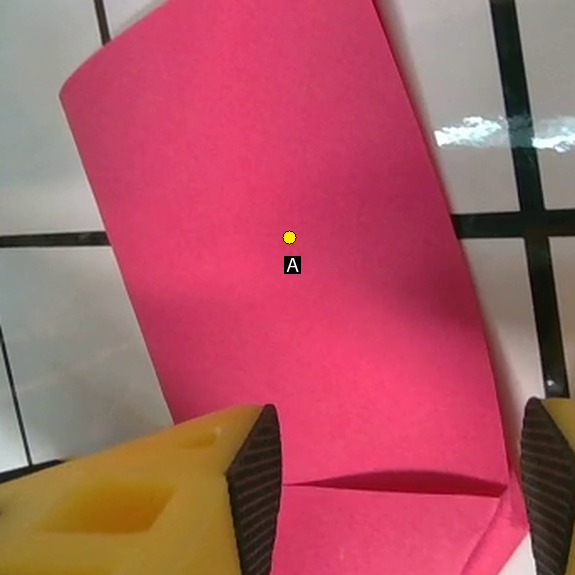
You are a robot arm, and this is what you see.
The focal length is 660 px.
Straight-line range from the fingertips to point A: 4.6 centimeters.
